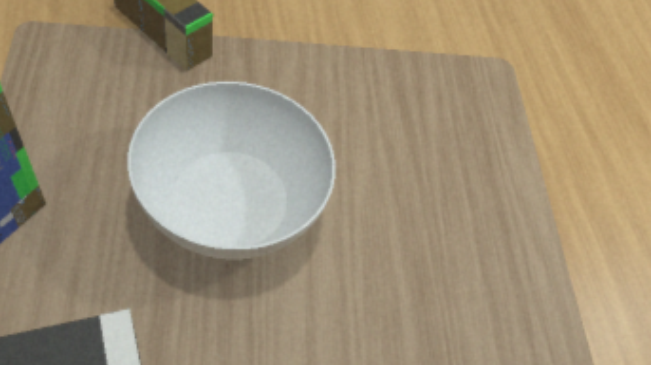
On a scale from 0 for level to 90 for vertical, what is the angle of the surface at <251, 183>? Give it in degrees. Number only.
0
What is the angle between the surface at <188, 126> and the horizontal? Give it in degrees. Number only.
58
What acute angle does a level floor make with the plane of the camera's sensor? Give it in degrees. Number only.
36
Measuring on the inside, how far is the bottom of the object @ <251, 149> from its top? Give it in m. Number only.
0.037
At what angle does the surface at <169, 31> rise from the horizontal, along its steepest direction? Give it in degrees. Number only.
90
